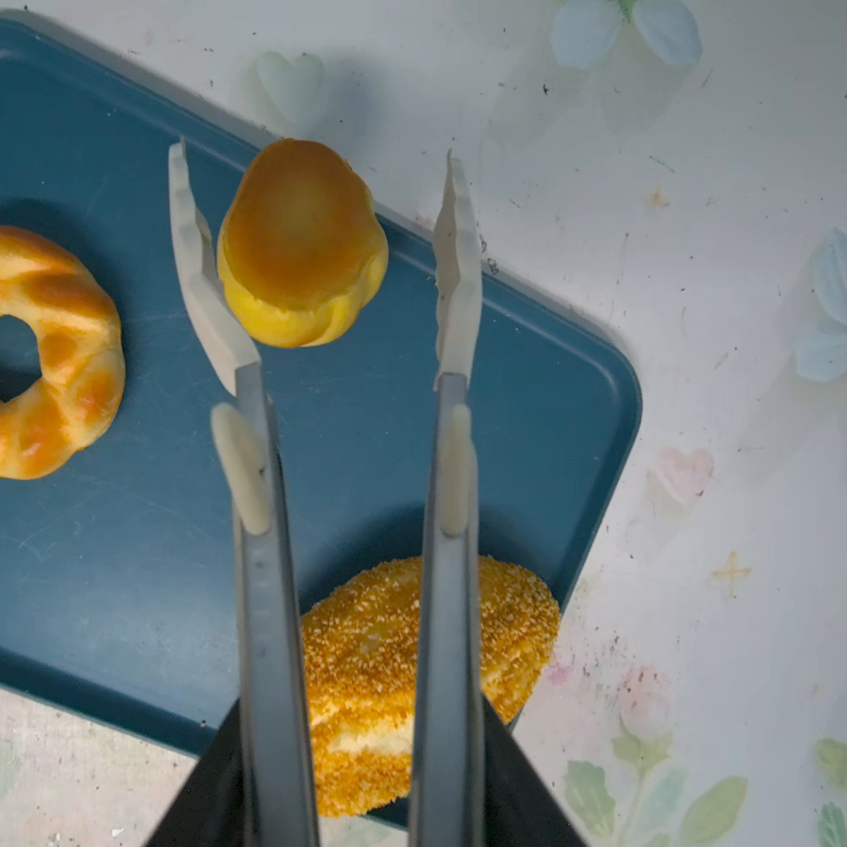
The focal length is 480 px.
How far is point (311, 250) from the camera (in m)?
0.181
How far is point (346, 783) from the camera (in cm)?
20.8
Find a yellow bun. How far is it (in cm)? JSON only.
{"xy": [302, 236], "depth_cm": 18.1}
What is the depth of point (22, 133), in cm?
22.1
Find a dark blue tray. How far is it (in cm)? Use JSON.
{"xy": [57, 584], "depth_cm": 23.7}
